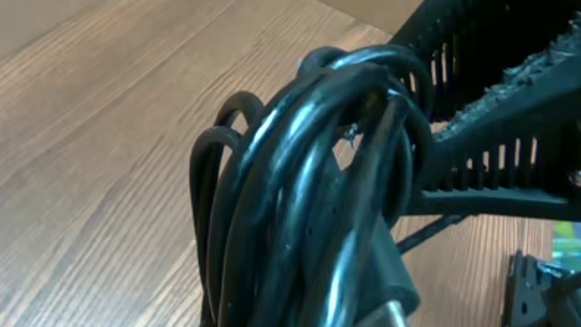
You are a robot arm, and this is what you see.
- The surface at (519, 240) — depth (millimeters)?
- About 682 millimeters from the camera.
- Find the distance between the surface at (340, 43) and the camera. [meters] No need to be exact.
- About 0.90 meters.
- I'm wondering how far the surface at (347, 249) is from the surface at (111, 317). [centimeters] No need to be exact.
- ~45 centimeters
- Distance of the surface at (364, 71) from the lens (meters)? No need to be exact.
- Roughly 0.10 meters from the viewpoint.
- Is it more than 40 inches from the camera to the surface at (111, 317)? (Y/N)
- N
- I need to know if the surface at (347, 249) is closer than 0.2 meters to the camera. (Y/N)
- Y
